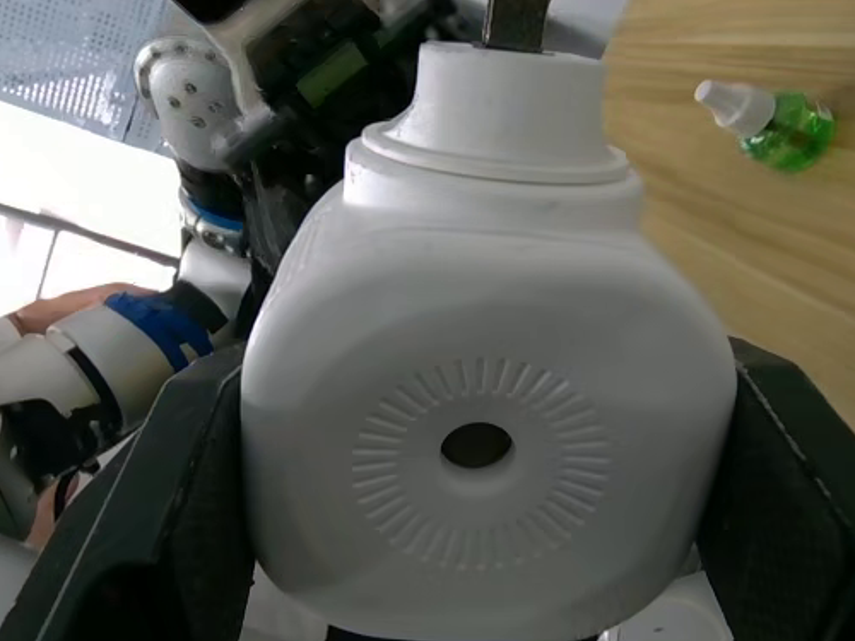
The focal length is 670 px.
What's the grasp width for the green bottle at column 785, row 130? ~3.9 cm
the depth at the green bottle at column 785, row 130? ~38.1 cm
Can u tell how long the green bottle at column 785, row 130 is ~6.3 cm
